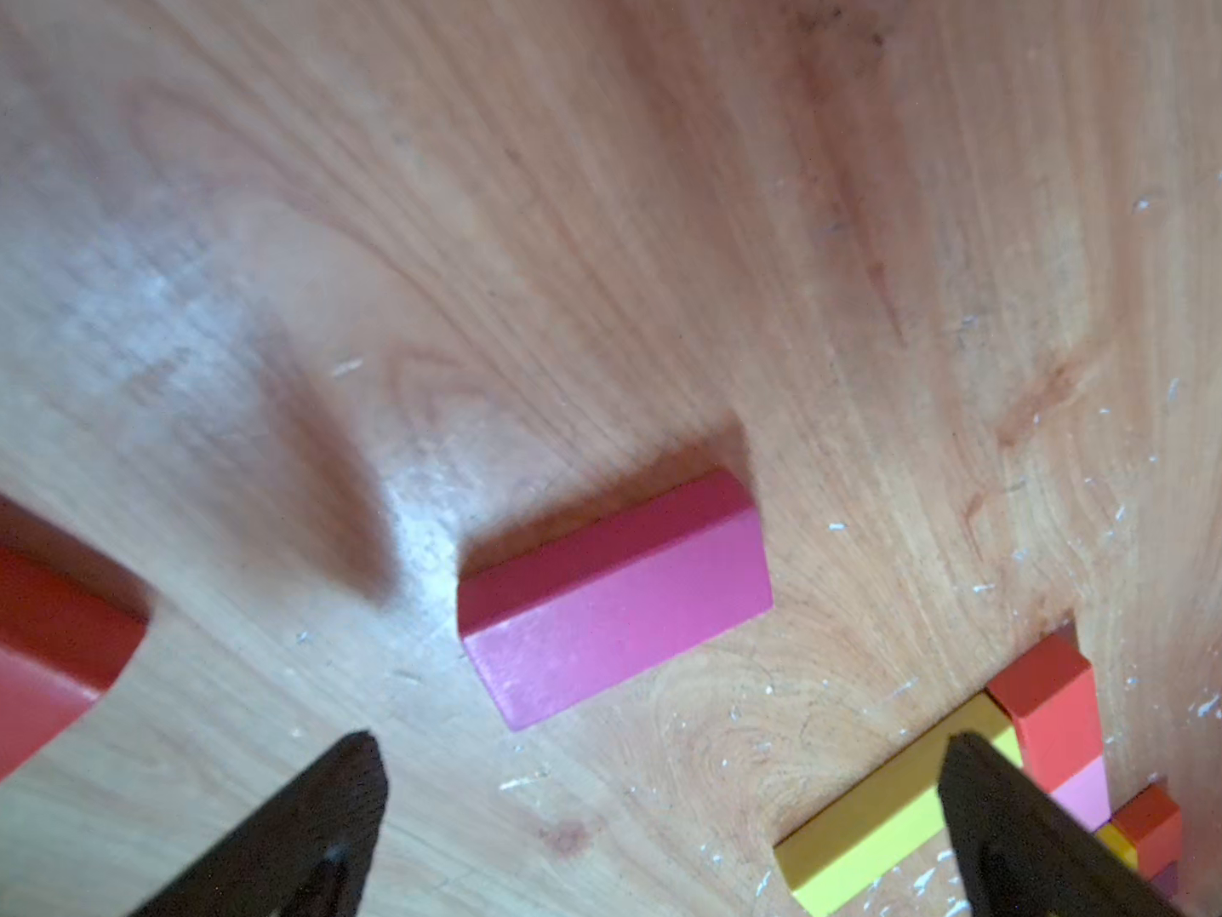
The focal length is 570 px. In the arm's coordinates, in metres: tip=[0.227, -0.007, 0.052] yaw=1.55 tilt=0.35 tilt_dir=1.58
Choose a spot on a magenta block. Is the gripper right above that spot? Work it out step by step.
Magenta block: pixel (573, 617)
Where the gripper would land: (617, 653)
Gap right in the picture ≈ -0.008 m
Gap up in the picture ≈ 0.011 m
Picture right, in the arm's axes = (cos(yaw), sin(yaw)) = (cos(1.55), sin(1.55)) = (0.021, 1.000)
Picture up, in the arm's axes = (-sin(yaw), cos(yaw)) = (-1.000, 0.021)
Move = gap right * picture right + gap up * picture up = -0.008 * (0.021, 1.000) + 0.011 * (-1.000, 0.021) = (-0.011, -0.008) m
New position = tip + move = (0.227, -0.007) + (-0.011, -0.008) = (0.216, -0.015) m
Distance to move = sqrt((-0.011)^2 + (-0.008)^2) = 0.014 m
Lined up (within 0.02 m)? 0.014 < 0.02, so yes
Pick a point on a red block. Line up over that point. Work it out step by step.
Red block: pixel (1043, 689)
Where the gripper would land: (617, 653)
Gap right in the picture ≈ 0.143 m
Gap up in the picture ≈ -0.067 m
Picture right, in the arm's axes = (cos(yaw), sin(yaw)) = (cos(1.55), sin(1.55)) = (0.021, 1.000)
Picture up, in the arm's axes = (-sin(yaw), cos(yaw)) = (-1.000, 0.021)
Move = gap right * picture right + gap up * picture up = 0.143 * (0.021, 1.000) + (-0.067) * (-1.000, 0.021) = (0.070, 0.142) m
New position = tip + move = (0.227, -0.007) + (0.070, 0.142) = (0.297, 0.135) m
Distance to move = sqrt(0.070^2 + 0.142^2) = 0.158 m
Lined up to begin with (within 0.02 m)? 0.158 >= 0.02, so no
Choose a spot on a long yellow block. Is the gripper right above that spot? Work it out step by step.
Long yellow block: pixel (867, 830)
Where the gripper would land: (617, 653)
Gap right in the picture ≈ 0.081 m
Gap up in the picture ≈ -0.104 m
Picture right, in the arm's axes = (cos(yaw), sin(yaw)) = (cos(1.55), sin(1.55)) = (0.021, 1.000)
Picture up, in the arm's axes = (-sin(yaw), cos(yaw)) = (-1.000, 0.021)
Move = gap right * picture right + gap up * picture up = 0.081 * (0.021, 1.000) + (-0.104) * (-1.000, 0.021) = (0.106, 0.079) m
New position = tip + move = (0.227, -0.007) + (0.106, 0.079) = (0.333, 0.072) m
Distance to move = sqrt(0.106^2 + 0.079^2) = 0.132 m
Lined up (within 0.02 m)? 0.132 >= 0.02, so no
